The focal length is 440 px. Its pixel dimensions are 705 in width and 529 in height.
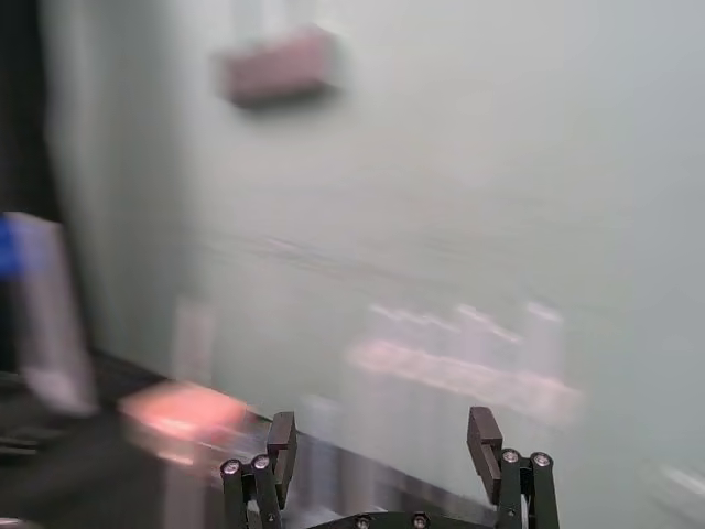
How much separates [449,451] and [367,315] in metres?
0.276

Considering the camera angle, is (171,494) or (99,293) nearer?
(171,494)

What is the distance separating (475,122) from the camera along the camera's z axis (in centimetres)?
63.2

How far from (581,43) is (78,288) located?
3.388ft

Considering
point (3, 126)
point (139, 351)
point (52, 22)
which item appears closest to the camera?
point (3, 126)

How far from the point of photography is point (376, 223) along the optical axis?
29.81 inches

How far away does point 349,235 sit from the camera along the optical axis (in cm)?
79.4

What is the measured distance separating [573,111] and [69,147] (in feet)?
4.661

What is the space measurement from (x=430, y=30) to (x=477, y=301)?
1.366 ft

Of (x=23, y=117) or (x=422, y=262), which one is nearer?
(x=422, y=262)

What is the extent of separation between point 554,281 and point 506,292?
71mm

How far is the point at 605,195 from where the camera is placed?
554 millimetres

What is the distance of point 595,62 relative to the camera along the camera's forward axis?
0.536 metres

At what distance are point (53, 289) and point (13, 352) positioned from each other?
45.3 cm

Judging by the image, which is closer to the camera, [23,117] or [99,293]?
[23,117]

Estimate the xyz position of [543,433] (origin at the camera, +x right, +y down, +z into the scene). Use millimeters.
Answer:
(281, 244, 648)

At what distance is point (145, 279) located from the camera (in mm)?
1229

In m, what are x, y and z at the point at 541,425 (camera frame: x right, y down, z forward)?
(0.278, 0.233, 0.648)

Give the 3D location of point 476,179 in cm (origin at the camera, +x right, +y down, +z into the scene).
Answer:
(17.8, -13.8, 64.5)

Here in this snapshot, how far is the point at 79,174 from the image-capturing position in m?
1.331

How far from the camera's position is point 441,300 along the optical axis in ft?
2.340

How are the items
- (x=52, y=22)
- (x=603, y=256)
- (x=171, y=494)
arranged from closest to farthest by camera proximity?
1. (x=171, y=494)
2. (x=603, y=256)
3. (x=52, y=22)

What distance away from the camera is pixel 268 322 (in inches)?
37.96
